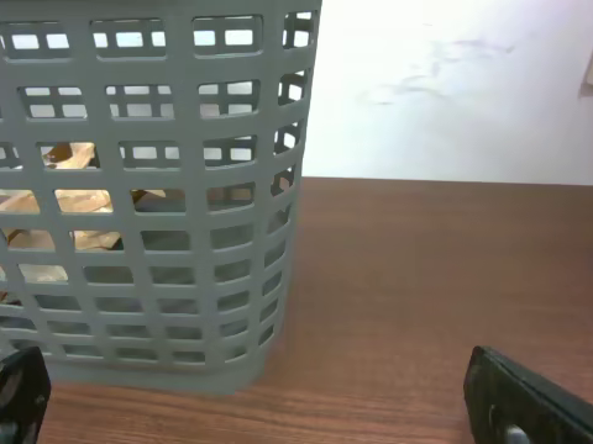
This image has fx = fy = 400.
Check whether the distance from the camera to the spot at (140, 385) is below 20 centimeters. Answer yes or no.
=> No.
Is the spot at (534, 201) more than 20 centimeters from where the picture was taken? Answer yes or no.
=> Yes.
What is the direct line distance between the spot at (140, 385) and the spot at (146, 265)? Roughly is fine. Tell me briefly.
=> Roughly 13 centimeters.
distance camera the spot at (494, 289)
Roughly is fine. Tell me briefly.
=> About 39 centimeters from the camera.
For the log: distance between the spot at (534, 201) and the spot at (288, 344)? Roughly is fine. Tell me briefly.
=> Just about 42 centimeters.
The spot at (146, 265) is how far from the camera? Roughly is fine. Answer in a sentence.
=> The spot at (146, 265) sits about 19 centimeters away.
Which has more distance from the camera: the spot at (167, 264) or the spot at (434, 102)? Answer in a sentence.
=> That's the spot at (434, 102).
